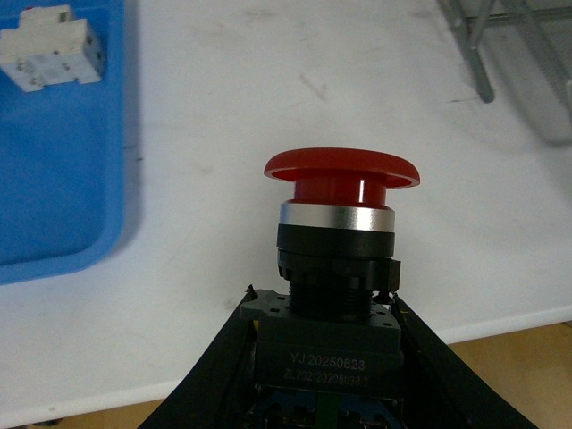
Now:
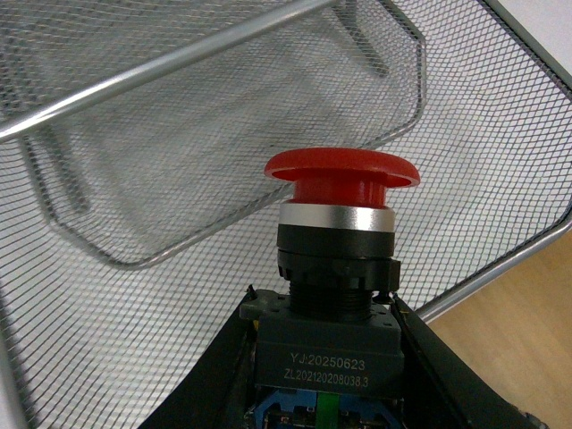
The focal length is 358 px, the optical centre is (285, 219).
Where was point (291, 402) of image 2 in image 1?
moved
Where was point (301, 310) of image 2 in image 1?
on the gripper
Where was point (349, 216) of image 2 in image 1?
moved
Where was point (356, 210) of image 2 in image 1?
moved
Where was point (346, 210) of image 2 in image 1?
moved
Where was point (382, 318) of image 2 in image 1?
on the gripper
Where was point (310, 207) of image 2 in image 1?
moved
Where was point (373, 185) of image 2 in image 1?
on the gripper
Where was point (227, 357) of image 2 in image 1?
on the gripper
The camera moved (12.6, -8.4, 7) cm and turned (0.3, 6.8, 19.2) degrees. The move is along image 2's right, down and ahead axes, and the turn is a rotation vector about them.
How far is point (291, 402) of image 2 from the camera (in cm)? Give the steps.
Match in image 1: it moved, so can't triangulate
Depth by eye: about 7.5 cm
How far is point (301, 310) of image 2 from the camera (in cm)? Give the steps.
Match in image 1: it moves with the camera, so can't triangulate
Depth by eye: about 8.0 cm
